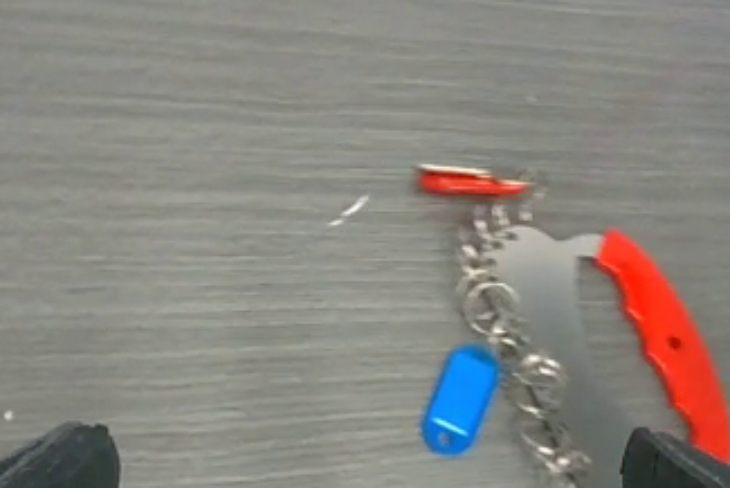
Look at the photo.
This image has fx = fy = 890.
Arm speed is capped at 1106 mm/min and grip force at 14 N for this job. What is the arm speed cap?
The arm speed cap is 1106 mm/min.
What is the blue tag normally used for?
It is normally used to label keys so they can be told apart.
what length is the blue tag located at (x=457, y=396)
Around 4.8 centimeters, longest side.
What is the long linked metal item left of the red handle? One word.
Chain
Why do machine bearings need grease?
Grease reduces friction and wear between the moving parts.
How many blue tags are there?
There is one blue tag.
